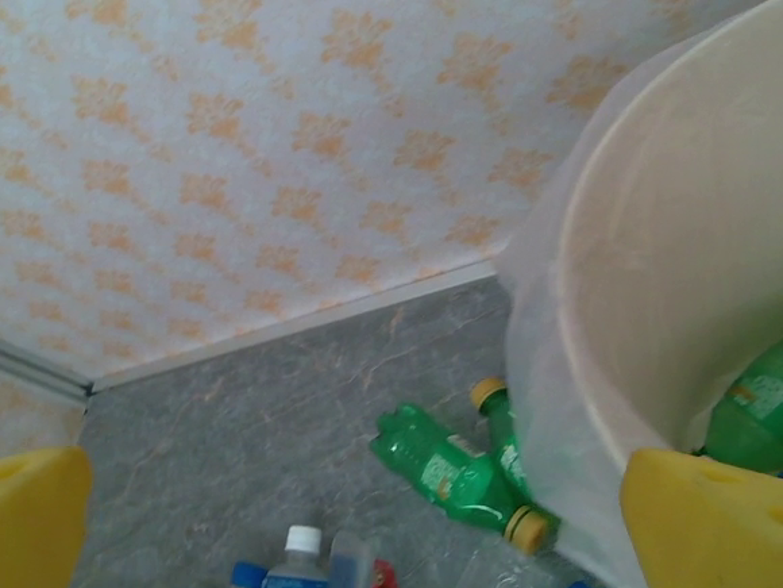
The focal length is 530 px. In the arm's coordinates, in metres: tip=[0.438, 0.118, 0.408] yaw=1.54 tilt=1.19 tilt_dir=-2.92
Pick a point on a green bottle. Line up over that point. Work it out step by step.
Green bottle: at (745, 422)
Going straight down, the gripper lands: below the image
Error right in the image ≈ 0.095 m
Error up in the image ≈ 0.103 m
Image right, in the arm's axes = (cos(yaw), sin(yaw)) = (cos(1.54), sin(1.54)) = (0.031, 1.000)
Image up, in the arm's axes = (-sin(yaw), cos(yaw)) = (-1.000, 0.031)
Move = error right × image right + error up × image up = 0.095 × (0.031, 1.000) + 0.103 × (-1.000, 0.031) = (-0.100, 0.098) m
New position = tip + move = (0.438, 0.118) + (-0.100, 0.098) = (0.338, 0.216) m
Length of the move = √((-0.100)² + 0.098²) = 0.140 m
Lined up already (within 0.02 m)? 0.140 ≥ 0.02, so no
